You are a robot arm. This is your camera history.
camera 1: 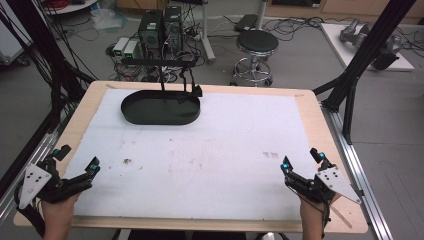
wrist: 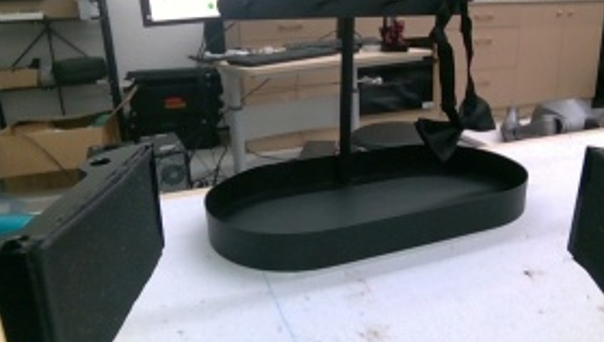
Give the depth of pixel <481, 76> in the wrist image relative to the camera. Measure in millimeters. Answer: 3118 mm.
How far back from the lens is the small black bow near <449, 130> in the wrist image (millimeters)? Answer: 491 mm.
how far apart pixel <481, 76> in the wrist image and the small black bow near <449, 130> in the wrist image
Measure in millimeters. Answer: 2898 mm.
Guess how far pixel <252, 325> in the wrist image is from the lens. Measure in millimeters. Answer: 291 mm.
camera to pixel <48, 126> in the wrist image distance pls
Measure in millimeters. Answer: 2638 mm.
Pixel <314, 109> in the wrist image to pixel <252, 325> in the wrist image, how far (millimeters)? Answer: 1920 mm.
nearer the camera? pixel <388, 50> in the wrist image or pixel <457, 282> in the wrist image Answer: Pixel <457, 282> in the wrist image.
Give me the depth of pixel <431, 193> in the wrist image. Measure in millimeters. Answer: 468 mm.
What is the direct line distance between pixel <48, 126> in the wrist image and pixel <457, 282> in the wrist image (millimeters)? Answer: 2784 mm.
